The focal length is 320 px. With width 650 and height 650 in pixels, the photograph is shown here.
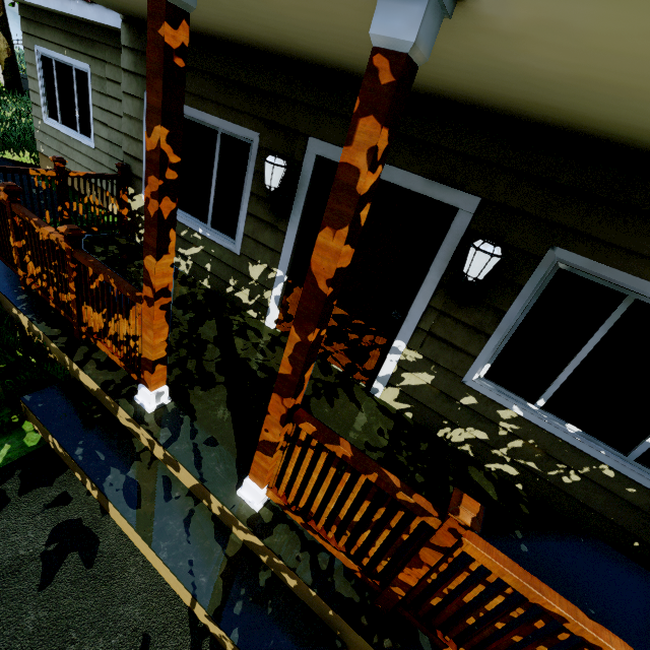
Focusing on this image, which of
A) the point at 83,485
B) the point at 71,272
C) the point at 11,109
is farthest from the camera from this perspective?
the point at 11,109

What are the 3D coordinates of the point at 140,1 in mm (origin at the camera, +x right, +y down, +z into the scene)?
(-1591, -2792, 2805)

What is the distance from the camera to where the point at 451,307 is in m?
2.99

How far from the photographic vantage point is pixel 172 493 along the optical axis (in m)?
2.39

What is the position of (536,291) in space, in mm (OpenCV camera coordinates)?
(1712, -267, 2627)

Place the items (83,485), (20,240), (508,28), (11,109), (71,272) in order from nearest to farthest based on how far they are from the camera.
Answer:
(508,28), (83,485), (71,272), (20,240), (11,109)

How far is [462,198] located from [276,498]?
269 centimetres

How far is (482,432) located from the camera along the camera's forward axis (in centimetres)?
319

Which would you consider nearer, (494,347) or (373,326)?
(494,347)

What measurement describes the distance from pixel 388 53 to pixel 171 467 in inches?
111

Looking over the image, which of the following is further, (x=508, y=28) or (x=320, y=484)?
(x=320, y=484)

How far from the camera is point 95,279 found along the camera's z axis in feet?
8.75

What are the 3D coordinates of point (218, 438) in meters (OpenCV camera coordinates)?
(-0.87, 0.93, 2.66)

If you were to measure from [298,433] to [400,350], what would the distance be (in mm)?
1325

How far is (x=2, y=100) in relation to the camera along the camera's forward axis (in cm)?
1192

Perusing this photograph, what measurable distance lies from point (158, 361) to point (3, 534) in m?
1.40

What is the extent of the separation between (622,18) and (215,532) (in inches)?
121

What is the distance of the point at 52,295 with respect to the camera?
126 inches

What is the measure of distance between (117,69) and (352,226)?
22.7 feet

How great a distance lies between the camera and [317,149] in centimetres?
320

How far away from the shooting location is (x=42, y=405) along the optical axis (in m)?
2.66

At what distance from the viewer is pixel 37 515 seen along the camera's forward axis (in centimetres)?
222

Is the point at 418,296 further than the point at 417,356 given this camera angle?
No
